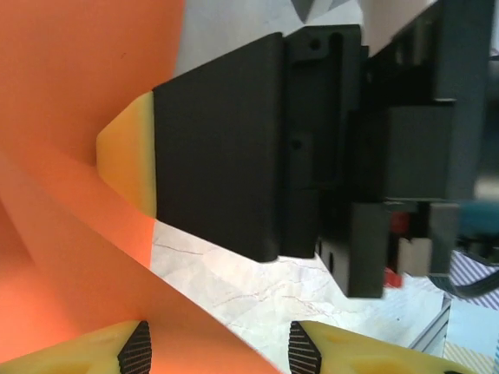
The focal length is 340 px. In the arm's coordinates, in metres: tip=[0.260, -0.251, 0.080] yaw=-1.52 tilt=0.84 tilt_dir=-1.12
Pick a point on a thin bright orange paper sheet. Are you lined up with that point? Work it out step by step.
Thin bright orange paper sheet: pixel (29, 138)
Spot straight below the gripper: (181, 319)
Gap right in the picture ≈ -0.023 m
Gap up in the picture ≈ 0.055 m
Picture right, in the arm's axes = (cos(yaw), sin(yaw)) = (cos(-1.52), sin(-1.52)) = (0.051, -0.999)
Picture up, in the arm's axes = (-sin(yaw), cos(yaw)) = (0.999, 0.051)
Move = gap right × picture right + gap up × picture up = -0.023 × (0.051, -0.999) + 0.055 × (0.999, 0.051) = (0.054, 0.026) m
New position = tip + move = (0.260, -0.251) + (0.054, 0.026) = (0.314, -0.225) m
Distance to move = √(0.054² + 0.026²) = 0.060 m
Lined up (within 0.02 m)? 0.060 ≥ 0.02, so no
